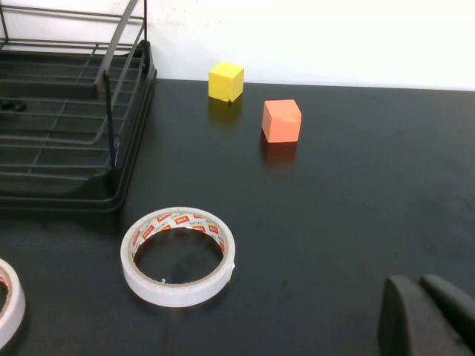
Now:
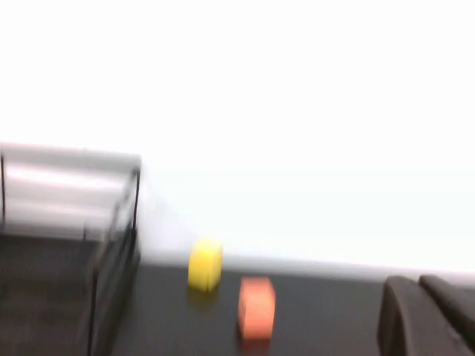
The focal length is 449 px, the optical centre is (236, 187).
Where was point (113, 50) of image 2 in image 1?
out of view
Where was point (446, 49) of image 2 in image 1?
out of view
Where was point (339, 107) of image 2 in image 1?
out of view
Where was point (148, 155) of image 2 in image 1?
out of view
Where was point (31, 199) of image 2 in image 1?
[31, 13]
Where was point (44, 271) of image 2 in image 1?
[57, 87]
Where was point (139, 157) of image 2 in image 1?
out of view
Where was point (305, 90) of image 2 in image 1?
out of view
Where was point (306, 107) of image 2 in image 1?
out of view
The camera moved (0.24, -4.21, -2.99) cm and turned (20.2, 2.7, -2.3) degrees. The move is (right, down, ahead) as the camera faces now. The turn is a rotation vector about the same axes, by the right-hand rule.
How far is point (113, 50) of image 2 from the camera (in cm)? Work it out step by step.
Match in image 1: out of view, so can't triangulate
Estimated depth ≈ 61.1 cm
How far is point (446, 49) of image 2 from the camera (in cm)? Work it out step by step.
Match in image 1: out of view, so can't triangulate
Estimated depth ≈ 61.7 cm
